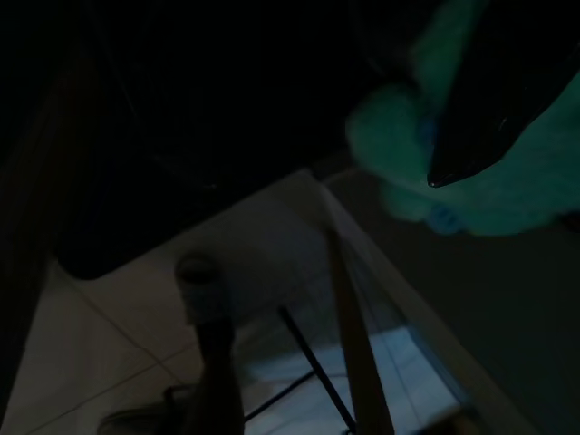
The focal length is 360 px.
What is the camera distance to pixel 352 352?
1.856ft

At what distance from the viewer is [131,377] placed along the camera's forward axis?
3.249ft

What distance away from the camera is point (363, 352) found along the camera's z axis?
56.7 cm

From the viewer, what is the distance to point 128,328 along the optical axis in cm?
91.0

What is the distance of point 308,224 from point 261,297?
0.243m

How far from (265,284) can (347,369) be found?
41.1 centimetres

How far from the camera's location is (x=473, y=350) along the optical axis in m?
0.387

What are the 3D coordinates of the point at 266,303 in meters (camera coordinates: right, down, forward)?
(-0.063, 0.208, 0.944)

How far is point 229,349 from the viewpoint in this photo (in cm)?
81.9

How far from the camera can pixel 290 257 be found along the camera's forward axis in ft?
2.942

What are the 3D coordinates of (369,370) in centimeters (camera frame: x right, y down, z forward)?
(11.8, 22.0, 54.0)

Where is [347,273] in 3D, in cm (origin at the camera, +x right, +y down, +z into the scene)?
(11.3, 9.8, 71.9)

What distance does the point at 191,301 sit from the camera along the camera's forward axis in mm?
836

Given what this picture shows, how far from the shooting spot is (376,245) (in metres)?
0.538
